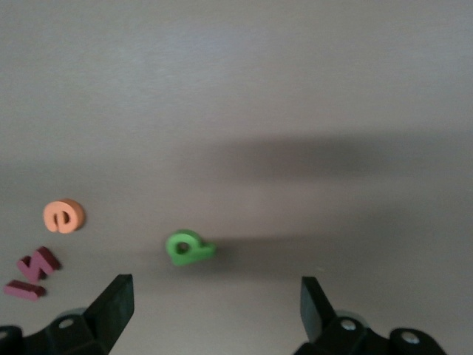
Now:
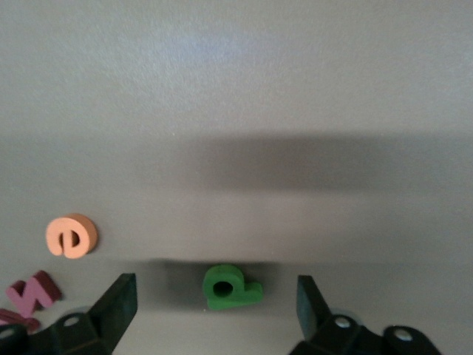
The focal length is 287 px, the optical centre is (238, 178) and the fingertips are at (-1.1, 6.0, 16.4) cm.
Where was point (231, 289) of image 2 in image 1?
[189, 247]
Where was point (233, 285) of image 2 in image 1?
[190, 245]
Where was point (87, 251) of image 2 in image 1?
[77, 227]
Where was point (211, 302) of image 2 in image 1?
[175, 259]
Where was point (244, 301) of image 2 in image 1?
[200, 257]
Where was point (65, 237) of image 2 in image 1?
[58, 216]
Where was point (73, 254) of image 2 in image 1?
[66, 230]
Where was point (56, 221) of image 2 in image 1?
[50, 204]
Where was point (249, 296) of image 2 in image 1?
[203, 253]
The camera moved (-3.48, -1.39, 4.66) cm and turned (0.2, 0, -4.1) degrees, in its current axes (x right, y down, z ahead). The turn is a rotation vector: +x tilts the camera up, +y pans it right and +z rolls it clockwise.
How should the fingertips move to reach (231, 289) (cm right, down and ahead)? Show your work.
Same point in image 1: (189, 247)
Lens distortion: small
Corrected for the turn = (189, 247) rotated by (-0.2, 0, 4.1) degrees = (184, 244)
Parallax in x = 184 - 231 = -47 px
Pixels from centre = 184 - 238 = -54 px
Depth = (focal length * move right - pixels from centre * move ahead) / parallax = (287 * (-3.48) - (-54) * 4.66) / (-47) = (-998.76 - (-251.64)) / (-47) = -747.12 / (-47) = 15.9 cm
Right of the camera = (x - centre x) * depth / focal length = (231 - 238) * 15.9 / 287 = -0.4 cm
Down from the camera = (y - centre y) * depth / focal length = (289 - 178) * 15.9 / 287 = 6.1 cm
Offset = (right, down, depth) - fingertips = (-0.4, 6.1, 15.9) - (-1.1, 6.0, 16.4) = (0.7, 0.1, -0.5) cm
Between the fingers? yes
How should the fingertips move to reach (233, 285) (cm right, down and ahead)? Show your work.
Same point in image 1: (190, 245)
Lens distortion: small
Corrected for the turn = (190, 245) rotated by (-0.2, 0, 4.1) degrees = (185, 242)
Parallax in x = 185 - 233 = -48 px
Pixels from centre = 185 - 238 = -53 px
Depth = (focal length * move right - pixels from centre * move ahead) / parallax = (287 * (-3.48) - (-53) * 4.66) / (-48) = (-998.76 - (-246.98)) / (-48) = -751.78 / (-48) = 15.7 cm
Right of the camera = (x - centre x) * depth / focal length = (233 - 238) * 15.7 / 287 = -0.3 cm
Down from the camera = (y - centre y) * depth / focal length = (285 - 178) * 15.7 / 287 = 5.9 cm
Offset = (right, down, depth) - fingertips = (-0.3, 5.9, 15.7) - (-1.1, 6.0, 16.4) = (0.8, -0.1, -0.7) cm
Between the fingers? yes
